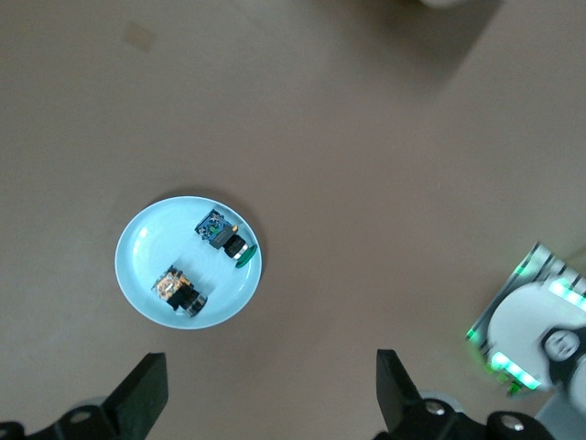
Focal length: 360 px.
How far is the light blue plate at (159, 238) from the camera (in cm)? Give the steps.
Actual size ≈ 18.5 cm
Opposite edges: (114, 262), (261, 262)
Apparent size = 261 − 114 = 147 px
Depth = focal length × actual size ÷ apparent size = 360 × 18.5 ÷ 147 = 45.3 cm
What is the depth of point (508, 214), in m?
0.548
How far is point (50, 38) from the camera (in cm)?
38.4
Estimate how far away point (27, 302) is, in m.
0.455
